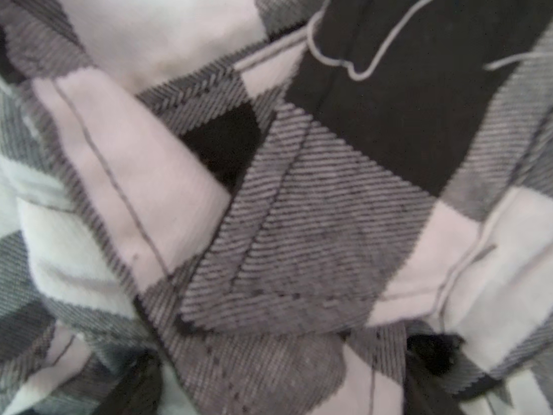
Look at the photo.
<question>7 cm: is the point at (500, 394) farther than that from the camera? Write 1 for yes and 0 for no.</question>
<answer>1</answer>
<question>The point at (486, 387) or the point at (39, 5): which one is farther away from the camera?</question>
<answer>the point at (486, 387)</answer>
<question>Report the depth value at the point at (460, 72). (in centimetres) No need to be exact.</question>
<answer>7 cm</answer>
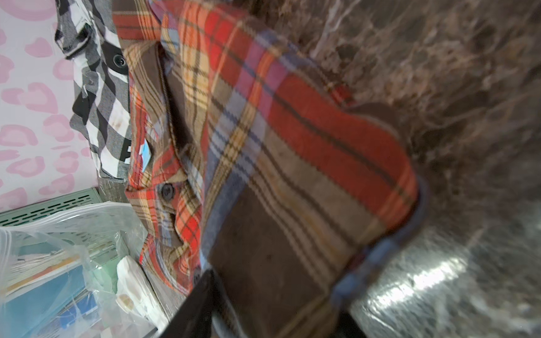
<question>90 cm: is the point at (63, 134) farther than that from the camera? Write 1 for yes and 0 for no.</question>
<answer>0</answer>
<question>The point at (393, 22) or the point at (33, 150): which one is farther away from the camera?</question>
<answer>the point at (33, 150)</answer>
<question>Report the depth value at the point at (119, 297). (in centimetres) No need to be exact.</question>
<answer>50 cm</answer>
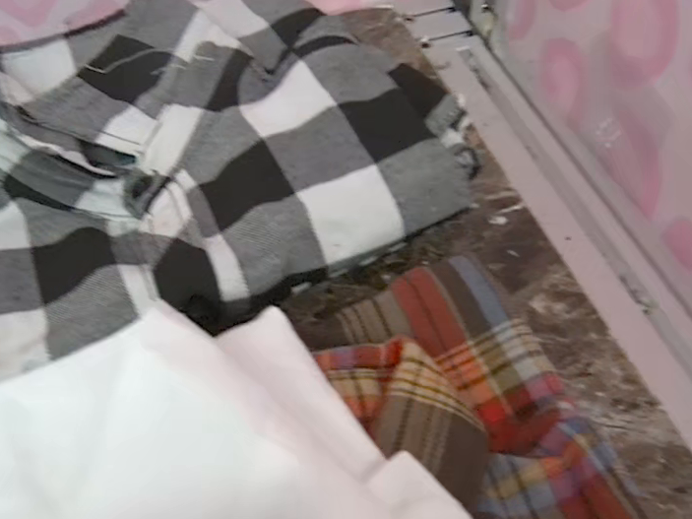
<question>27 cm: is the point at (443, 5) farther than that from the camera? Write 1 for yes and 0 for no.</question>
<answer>1</answer>
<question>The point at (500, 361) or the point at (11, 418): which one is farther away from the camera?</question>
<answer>the point at (500, 361)</answer>
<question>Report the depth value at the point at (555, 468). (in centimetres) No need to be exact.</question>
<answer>22 cm</answer>
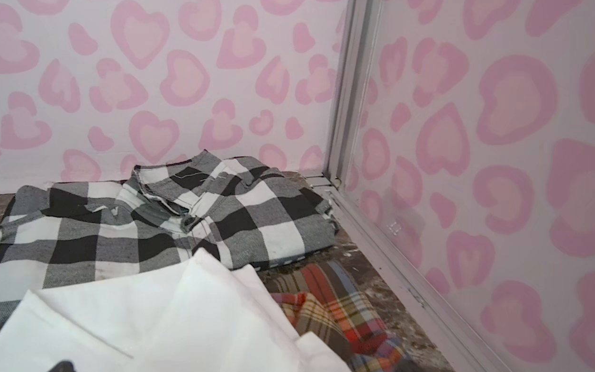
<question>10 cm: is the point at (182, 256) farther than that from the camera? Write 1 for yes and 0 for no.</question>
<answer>1</answer>
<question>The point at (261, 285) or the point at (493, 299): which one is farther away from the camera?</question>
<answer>the point at (493, 299)</answer>
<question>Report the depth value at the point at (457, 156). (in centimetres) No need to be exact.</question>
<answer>38 cm</answer>
